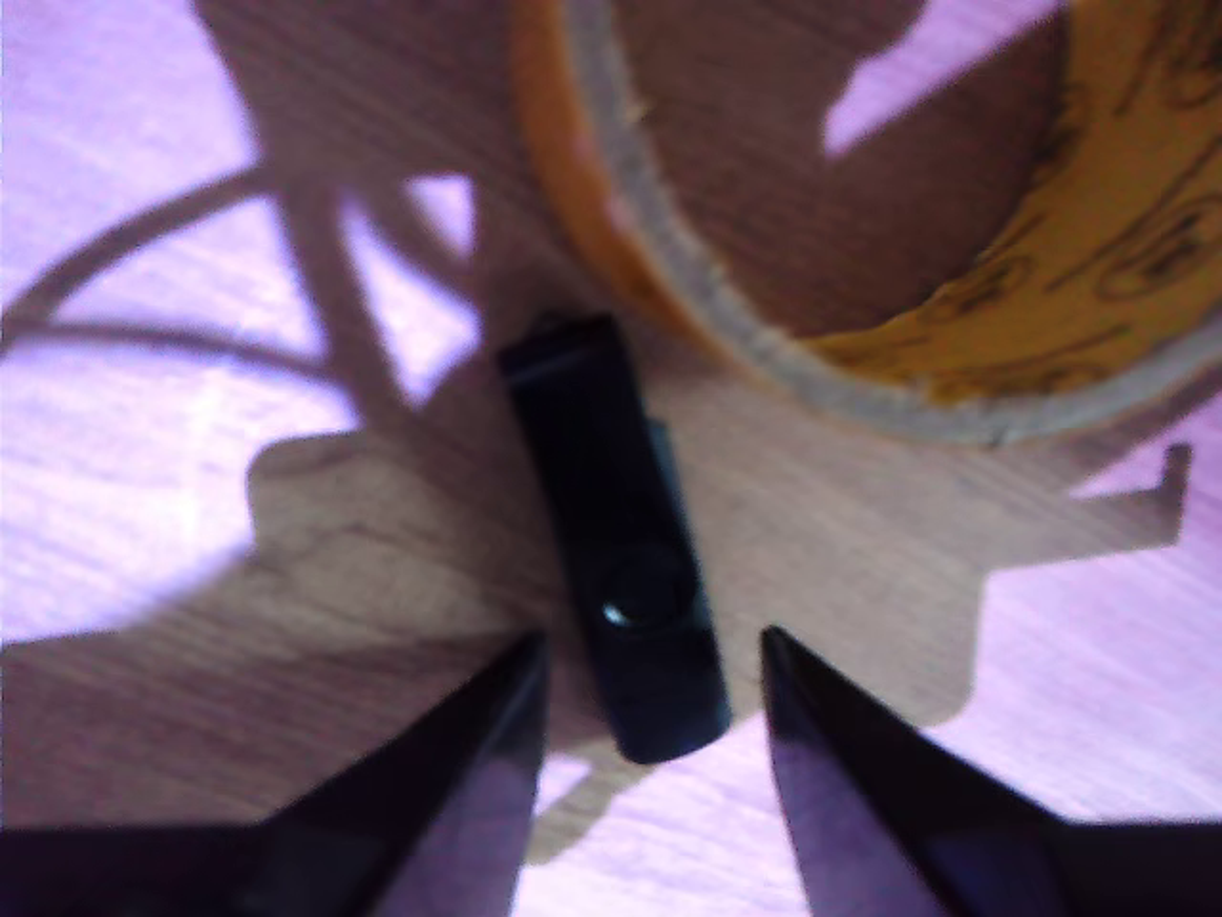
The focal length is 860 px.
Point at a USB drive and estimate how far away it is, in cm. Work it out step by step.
Location: (615, 537)
Edge pixels: (558, 321), (688, 750)
Apparent size = √((688 - 558)² + (750 - 321)²) = 448 px
Actual size ≈ 6.9 cm
Depth = focal length · actual size / apparent size = 860 · 6.9 / 448 = 13.2 cm
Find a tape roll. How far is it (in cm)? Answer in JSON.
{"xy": [898, 251], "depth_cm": 13.1}
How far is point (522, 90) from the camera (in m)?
0.112
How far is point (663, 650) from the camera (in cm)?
12.8
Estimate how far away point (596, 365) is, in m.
0.115
